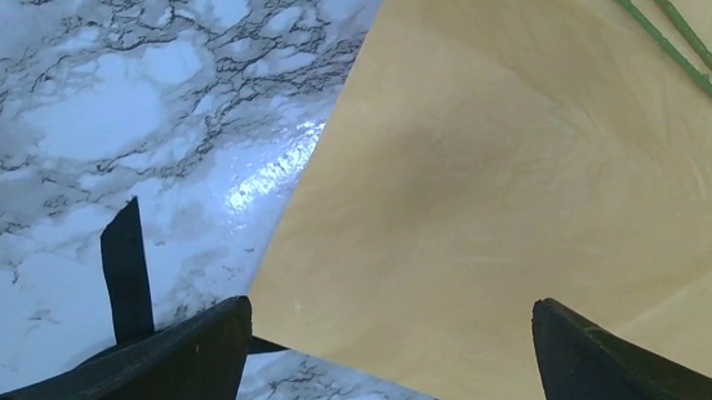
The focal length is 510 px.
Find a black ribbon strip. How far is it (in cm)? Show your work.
Location: (124, 270)
Edge pixels: (103, 275), (146, 269)
Span in pixels = sqrt((146 - 103)^2 + (275 - 269)^2) = 43 px
True span ≈ 2.7 cm
Depth = focal length * true span / span in pixels = 510 * 2.7 / 43 = 32.0 cm
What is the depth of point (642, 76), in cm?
29.4
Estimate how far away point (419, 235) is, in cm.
29.6
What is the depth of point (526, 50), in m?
0.281
